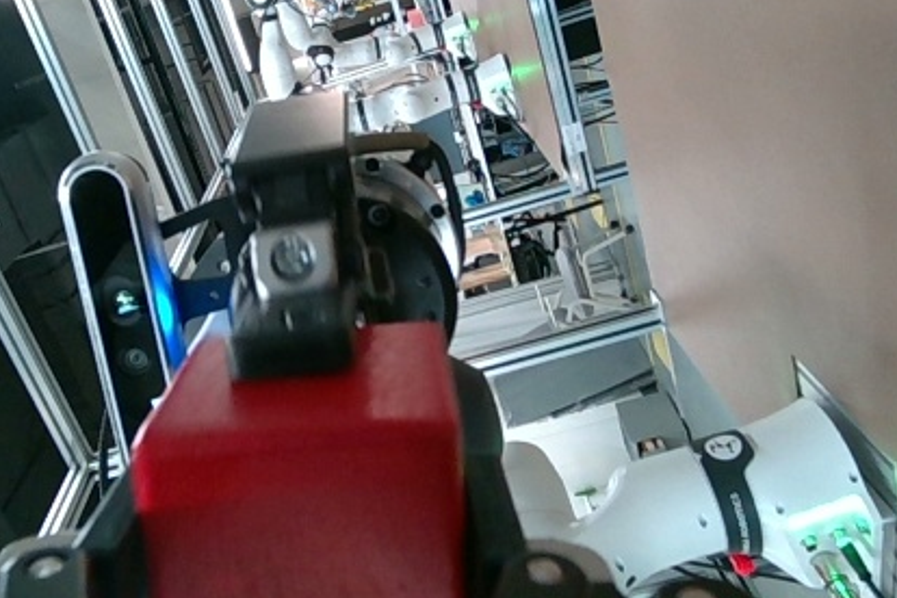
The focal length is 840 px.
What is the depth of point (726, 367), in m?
1.211
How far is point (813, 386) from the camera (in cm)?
90.0
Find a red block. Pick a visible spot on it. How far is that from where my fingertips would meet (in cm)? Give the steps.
Where the fingertips would meet: at (323, 493), depth ≈ 16.4 cm
Red block: at (297, 499), depth ≈ 12.7 cm
Ahead = object depth − fingertip depth = 12.7 − 16.4 = -3.7 cm
Right of the fingertips ≈ -0.1 cm
Down from the fingertips ≈ -1.2 cm
Distance = √(ahead² + right² + down²) = √((-3.7)² + (-0.1)² + (-1.2)²) = 3.9 cm
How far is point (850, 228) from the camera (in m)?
0.718
